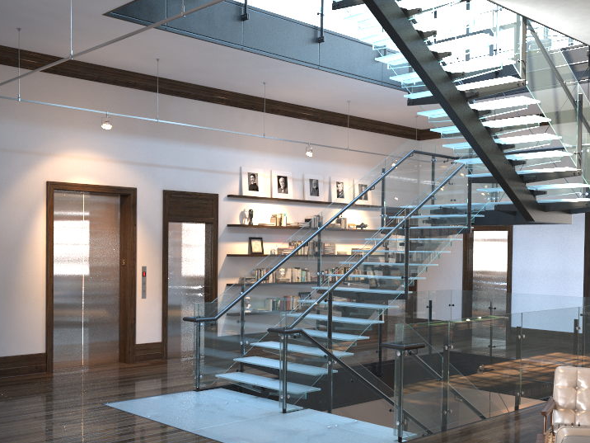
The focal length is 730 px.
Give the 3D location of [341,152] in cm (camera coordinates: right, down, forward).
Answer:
(91, -135, 1452)

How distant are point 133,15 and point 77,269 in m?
4.01

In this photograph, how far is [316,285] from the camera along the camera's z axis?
1052cm

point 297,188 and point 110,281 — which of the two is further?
point 297,188

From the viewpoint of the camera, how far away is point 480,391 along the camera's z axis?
773cm

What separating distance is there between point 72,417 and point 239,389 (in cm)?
265

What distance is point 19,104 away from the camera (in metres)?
9.89

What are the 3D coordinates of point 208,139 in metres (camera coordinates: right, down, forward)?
(-1.43, -1.35, 12.19)

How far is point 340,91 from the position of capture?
12.2 m

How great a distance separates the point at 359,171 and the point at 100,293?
615 centimetres

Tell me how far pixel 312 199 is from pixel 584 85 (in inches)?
195

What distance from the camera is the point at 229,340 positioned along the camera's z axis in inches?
368

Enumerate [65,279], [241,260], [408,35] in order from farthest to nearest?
[241,260] > [65,279] > [408,35]

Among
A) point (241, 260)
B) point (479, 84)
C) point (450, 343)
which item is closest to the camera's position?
point (450, 343)

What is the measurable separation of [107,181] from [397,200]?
180 inches

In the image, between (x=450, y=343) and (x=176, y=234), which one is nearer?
(x=450, y=343)

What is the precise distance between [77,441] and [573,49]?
9442 millimetres

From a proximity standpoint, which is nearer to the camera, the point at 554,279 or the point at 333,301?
the point at 333,301

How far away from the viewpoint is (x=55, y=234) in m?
10.5

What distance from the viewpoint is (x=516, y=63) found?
27.7 ft

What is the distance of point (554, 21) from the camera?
8.58 metres

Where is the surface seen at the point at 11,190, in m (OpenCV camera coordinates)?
(-3.83, -0.41, 9.77)

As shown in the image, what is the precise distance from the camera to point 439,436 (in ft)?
22.9
